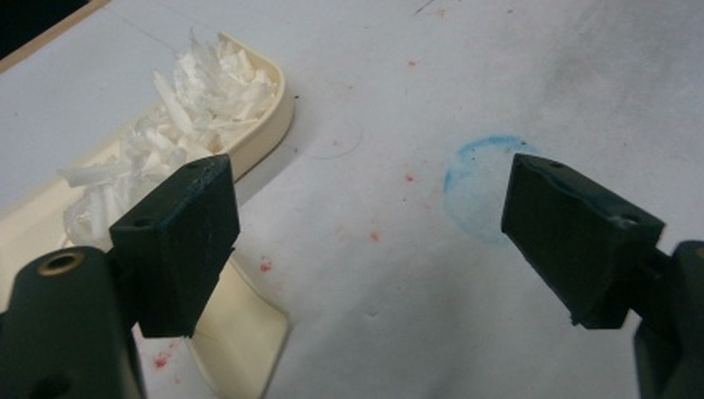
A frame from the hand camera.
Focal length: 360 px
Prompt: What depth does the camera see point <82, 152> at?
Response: 218 mm

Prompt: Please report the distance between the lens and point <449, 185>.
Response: 144 mm

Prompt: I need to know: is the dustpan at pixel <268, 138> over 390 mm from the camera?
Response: No

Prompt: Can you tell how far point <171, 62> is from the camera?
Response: 248 mm

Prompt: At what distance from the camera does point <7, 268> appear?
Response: 180 mm

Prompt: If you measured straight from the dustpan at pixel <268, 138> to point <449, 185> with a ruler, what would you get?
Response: 85 mm

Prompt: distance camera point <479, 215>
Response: 134 mm

